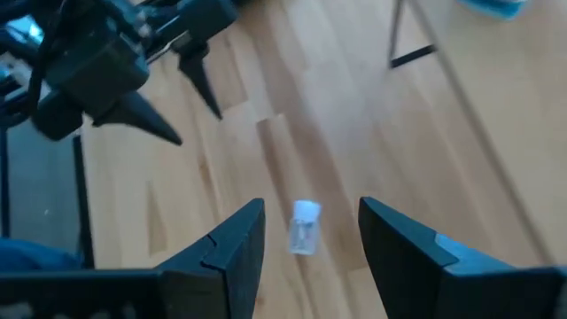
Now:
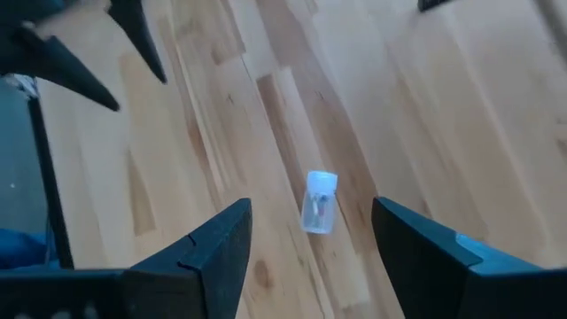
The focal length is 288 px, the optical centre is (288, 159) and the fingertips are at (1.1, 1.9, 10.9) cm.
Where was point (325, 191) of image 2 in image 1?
[310, 218]
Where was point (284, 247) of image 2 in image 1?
[274, 268]
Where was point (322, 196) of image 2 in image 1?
[308, 222]
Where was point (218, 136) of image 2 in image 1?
[223, 170]
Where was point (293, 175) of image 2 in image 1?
[284, 204]
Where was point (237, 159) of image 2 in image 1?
[238, 190]
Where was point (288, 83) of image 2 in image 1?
[282, 127]
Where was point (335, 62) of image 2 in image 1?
[321, 109]
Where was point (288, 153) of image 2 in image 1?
[280, 186]
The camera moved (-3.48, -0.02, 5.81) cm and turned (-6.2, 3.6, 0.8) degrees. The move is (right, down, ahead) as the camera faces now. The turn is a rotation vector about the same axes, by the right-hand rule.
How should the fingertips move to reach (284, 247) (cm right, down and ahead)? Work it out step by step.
Same point in image 1: (274, 268)
Lens distortion: small
Corrected for the turn = (274, 268) rotated by (6.2, -3.6, -0.8) degrees = (258, 234)
Shift in x = 258 - 284 = -26 px
Pixels from centre = 258 - 288 = -30 px
Depth = (focal length * move right - pixels from centre * move ahead) / shift = (288 * (-3.48) - (-30) * 5.81) / (-26) = (-1002.24 - (-174.3)) / (-26) = -827.94 / (-26) = 31.8 cm
Right of the camera = (x - centre x) * depth / focal length = (284 - 288) * 31.8 / 288 = -0.4 cm
Down from the camera = (y - centre y) * depth / focal length = (247 - 159) * 31.8 / 288 = 9.7 cm
From the fingertips = (right, down, depth) - fingertips = (-0.4, 9.7, 31.8) - (1.1, 1.9, 10.9) = (-1.5, 7.8, 20.9) cm
Between the fingers? no
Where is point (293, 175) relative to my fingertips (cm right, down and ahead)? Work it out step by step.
Same point in image 1: (284, 204)
Lens distortion: small
Corrected for the turn = (284, 204) rotated by (6.2, -3.6, -0.8) degrees = (266, 173)
Shift in x = 266 - 293 = -27 px
Pixels from centre = 266 - 288 = -22 px
Depth = (focal length * move right - pixels from centre * move ahead) / shift = (288 * (-3.48) - (-22) * 5.81) / (-27) = (-1002.24 - (-127.82)) / (-27) = -874.42 / (-27) = 32.4 cm
Right of the camera = (x - centre x) * depth / focal length = (293 - 288) * 32.4 / 288 = 0.6 cm
Down from the camera = (y - centre y) * depth / focal length = (175 - 159) * 32.4 / 288 = 1.8 cm
From the fingertips = (right, down, depth) - fingertips = (0.6, 1.8, 32.4) - (1.1, 1.9, 10.9) = (-0.5, -0.1, 21.5) cm
Between the fingers? no
